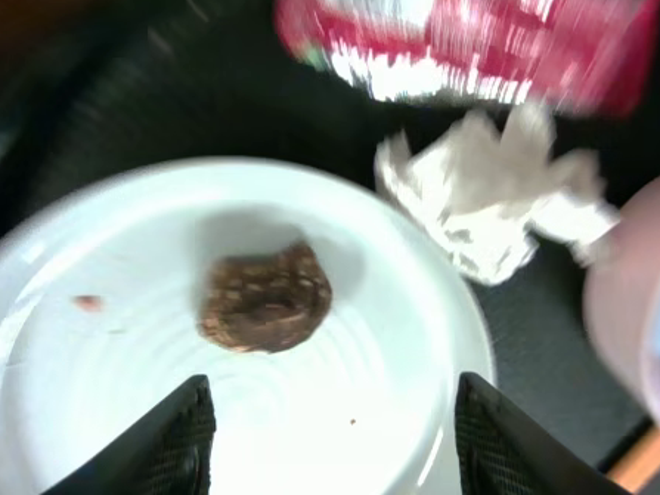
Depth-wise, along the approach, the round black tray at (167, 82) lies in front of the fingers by nine centimetres.
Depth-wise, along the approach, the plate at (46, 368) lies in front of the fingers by five centimetres.
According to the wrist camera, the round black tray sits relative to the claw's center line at five centimetres up.
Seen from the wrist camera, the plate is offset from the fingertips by ten centimetres left.
